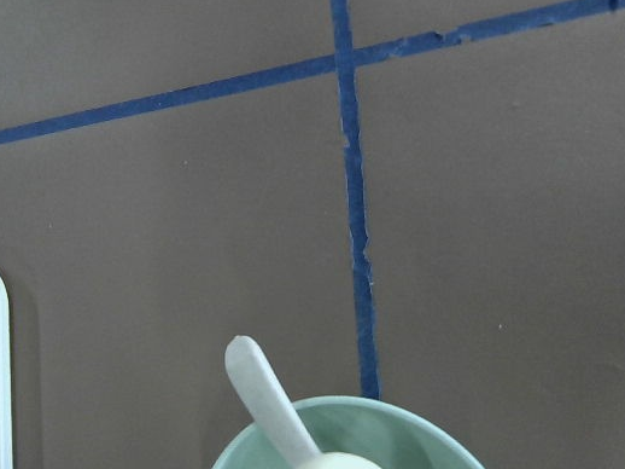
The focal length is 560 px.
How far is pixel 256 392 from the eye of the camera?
0.233 m

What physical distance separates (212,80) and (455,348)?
20.1cm

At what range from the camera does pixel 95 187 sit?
344mm

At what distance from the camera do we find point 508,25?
278 mm

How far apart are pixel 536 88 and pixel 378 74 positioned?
7.8 cm

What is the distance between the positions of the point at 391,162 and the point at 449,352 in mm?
98

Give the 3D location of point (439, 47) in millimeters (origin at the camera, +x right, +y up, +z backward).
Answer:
(64, 94, -287)

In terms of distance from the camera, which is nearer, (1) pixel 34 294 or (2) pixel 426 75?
(2) pixel 426 75

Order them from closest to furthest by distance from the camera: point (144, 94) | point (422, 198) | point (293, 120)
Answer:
point (422, 198) < point (293, 120) < point (144, 94)

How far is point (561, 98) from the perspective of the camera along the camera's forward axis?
0.872 ft

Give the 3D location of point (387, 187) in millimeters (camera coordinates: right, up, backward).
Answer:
(38, 24, -286)

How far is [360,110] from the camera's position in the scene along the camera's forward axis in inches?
11.65

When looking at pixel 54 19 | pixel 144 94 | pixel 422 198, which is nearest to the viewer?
pixel 422 198

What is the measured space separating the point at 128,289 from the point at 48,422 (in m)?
0.097

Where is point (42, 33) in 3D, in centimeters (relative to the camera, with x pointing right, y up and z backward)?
(-18.1, 13.5, -37.4)

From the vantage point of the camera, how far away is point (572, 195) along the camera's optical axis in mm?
259

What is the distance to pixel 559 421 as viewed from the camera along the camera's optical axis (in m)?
0.248

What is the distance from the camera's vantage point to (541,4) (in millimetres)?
275

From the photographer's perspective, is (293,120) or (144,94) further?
(144,94)

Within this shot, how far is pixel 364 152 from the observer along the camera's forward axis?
292 mm

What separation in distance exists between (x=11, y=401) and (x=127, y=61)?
22.6 cm

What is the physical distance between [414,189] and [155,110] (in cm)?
16.4

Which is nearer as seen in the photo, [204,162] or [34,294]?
[204,162]
